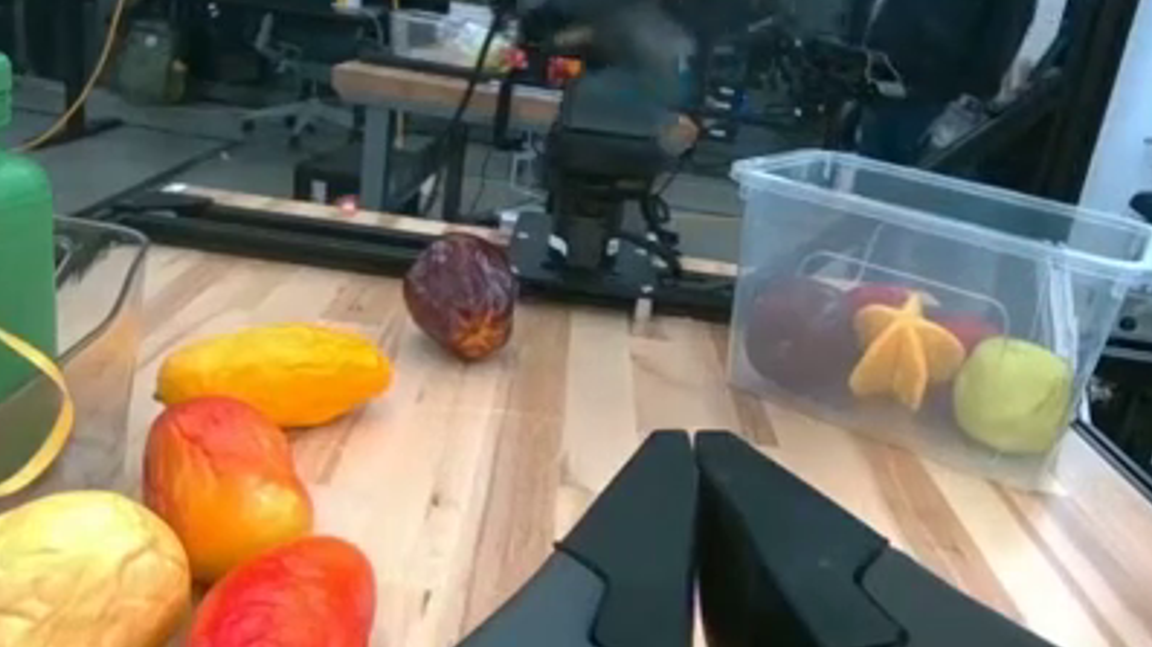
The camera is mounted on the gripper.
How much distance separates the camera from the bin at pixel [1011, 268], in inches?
About 20.7in from the camera.
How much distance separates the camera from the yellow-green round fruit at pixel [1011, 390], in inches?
About 21.7in from the camera.
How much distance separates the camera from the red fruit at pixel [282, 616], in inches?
About 11.2in from the camera.
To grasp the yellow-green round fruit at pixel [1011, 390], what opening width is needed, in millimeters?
64mm, roughly.
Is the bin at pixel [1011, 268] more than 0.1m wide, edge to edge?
yes
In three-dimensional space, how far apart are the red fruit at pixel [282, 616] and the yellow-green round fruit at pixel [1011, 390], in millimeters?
428mm or so.
